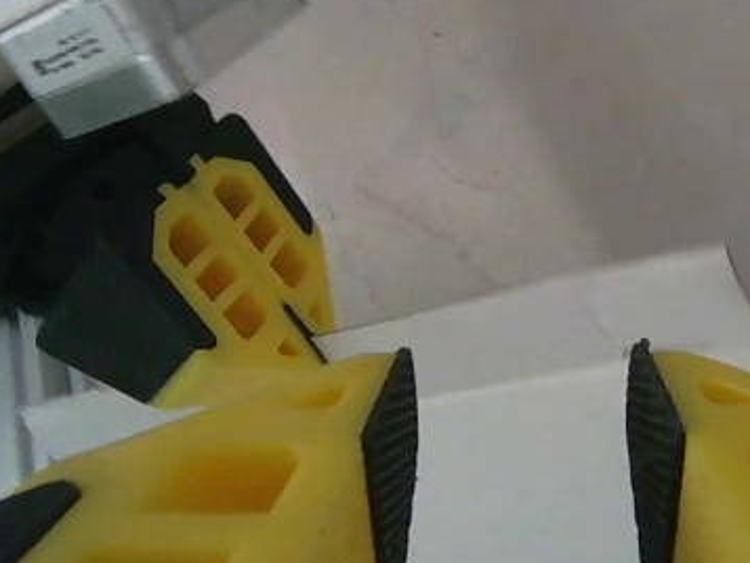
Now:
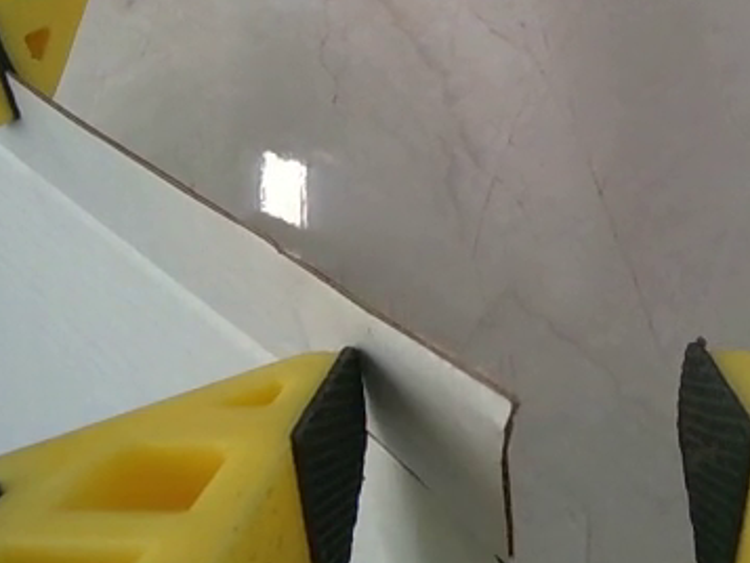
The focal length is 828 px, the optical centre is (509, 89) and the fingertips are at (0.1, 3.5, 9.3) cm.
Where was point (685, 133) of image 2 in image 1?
[656, 200]
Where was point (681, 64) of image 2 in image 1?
[630, 148]
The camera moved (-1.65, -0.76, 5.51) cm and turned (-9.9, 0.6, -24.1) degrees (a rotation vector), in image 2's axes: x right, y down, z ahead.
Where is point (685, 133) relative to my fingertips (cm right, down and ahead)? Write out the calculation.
Same point in image 1: (656, 200)
Lens distortion: small
With the camera's turn undone = (656, 200) rotated by (9.9, -0.6, 24.1) degrees = (618, 108)
Disparity in x = 618 - 685 = -67 px
Pixels from centre = 618 - 509 = 109 px
Depth = (focal length * move right - pixels from centre * move ahead) / disparity = (828 * (-1.65) - 109 * 5.51) / (-67) = (-1366.2 - 600.59) / (-67) = -1966.79 / (-67) = 29.4 cm
Right of the camera = (x - centre x) * depth / focal length = (685 - 509) * 29.4 / 828 = 6.2 cm
Down from the camera = (y - centre y) * depth / focal length = (133 - 89) * 29.4 / 828 = 1.6 cm
From the fingertips = (right, down, depth) - fingertips = (6.2, 1.6, 29.4) - (0.1, 3.5, 9.3) = (6.1, -1.9, 20.1) cm
Would the fingertips close on that exact spot? no
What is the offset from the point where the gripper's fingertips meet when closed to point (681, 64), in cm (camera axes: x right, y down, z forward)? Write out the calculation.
Same point in image 1: (630, 148)
Lens distortion: small
With the camera's turn undone = (630, 148) rotated by (9.9, -0.6, 24.1) degrees = (616, 51)
Disparity in x = 616 - 681 = -65 px
Pixels from centre = 616 - 509 = 107 px
Depth = (focal length * move right - pixels from centre * move ahead) / disparity = (828 * (-1.65) - 107 * 5.51) / (-65) = (-1366.2 - 589.57) / (-65) = -1955.77 / (-65) = 30.1 cm
Right of the camera = (x - centre x) * depth / focal length = (681 - 509) * 30.1 / 828 = 6.3 cm
Down from the camera = (y - centre y) * depth / focal length = (64 - 89) * 30.1 / 828 = -0.9 cm
From the fingertips = (right, down, depth) - fingertips = (6.3, -0.9, 30.1) - (0.1, 3.5, 9.3) = (6.2, -4.4, 20.8) cm
Would the fingertips close on that exact spot? no
